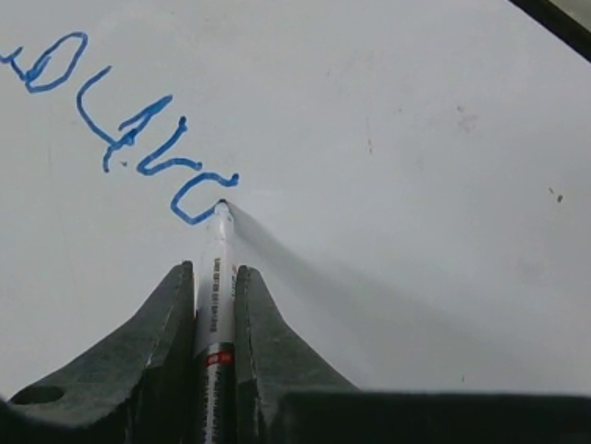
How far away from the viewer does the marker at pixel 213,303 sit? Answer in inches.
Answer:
Roughly 5.0in.
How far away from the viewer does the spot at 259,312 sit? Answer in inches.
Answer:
Roughly 4.4in.
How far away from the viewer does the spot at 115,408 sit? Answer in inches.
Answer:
Roughly 2.5in.
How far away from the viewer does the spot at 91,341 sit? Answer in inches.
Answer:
Roughly 8.5in.
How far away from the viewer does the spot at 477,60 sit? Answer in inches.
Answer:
Roughly 6.5in.
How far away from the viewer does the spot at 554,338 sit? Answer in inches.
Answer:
Roughly 7.4in.
